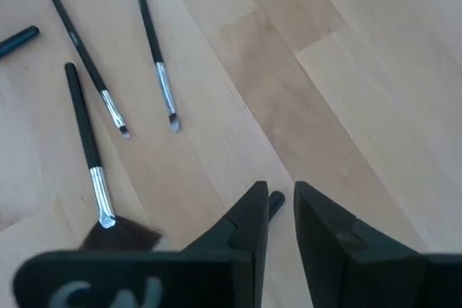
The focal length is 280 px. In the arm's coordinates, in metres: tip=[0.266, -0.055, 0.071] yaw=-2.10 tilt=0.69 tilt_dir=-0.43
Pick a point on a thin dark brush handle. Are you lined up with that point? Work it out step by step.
Thin dark brush handle: at (76, 91)
Going straight down, the gripper lands at: (282, 217)
Offset right in the picture ≈ -0.145 m
Offset up in the picture ≈ 0.087 m
Picture right, in the arm's axes = (cos(yaw), sin(yaw)) = (cos(-2.10), sin(-2.10)) = (-0.505, -0.863)
Picture up, in the arm's axes = (-sin(yaw), cos(yaw)) = (0.863, -0.505)
Move = offset right × picture right + offset up × picture up = -0.145 × (-0.505, -0.863) + 0.087 × (0.863, -0.505) = (0.148, 0.081) m
Target = tip + move = (0.266, -0.055) + (0.148, 0.081) = (0.414, 0.026) m
Length of the move = √(0.148² + 0.081²) = 0.169 m
Lined up (within 0.02 m)? 0.169 ≥ 0.02, so no
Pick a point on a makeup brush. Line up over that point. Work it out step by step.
Makeup brush: at (116, 234)
Going straight down, the gripper lands at: (282, 217)
Offset right in the picture ≈ -0.105 m
Offset up in the picture ≈ -0.010 m
Picture right, in the arm's axes = (cos(yaw), sin(yaw)) = (cos(-2.10), sin(-2.10)) = (-0.505, -0.863)
Picture up, in the arm's axes = (-sin(yaw), cos(yaw)) = (0.863, -0.505)
Move = offset right × picture right + offset up × picture up = -0.105 × (-0.505, -0.863) + (-0.010) × (0.863, -0.505) = (0.044, 0.096) m
Target = tip + move = (0.266, -0.055) + (0.044, 0.096) = (0.310, 0.041) m
Length of the move = √(0.044² + 0.096²) = 0.106 m
Lined up already (within 0.02 m)? 0.106 ≥ 0.02, so no
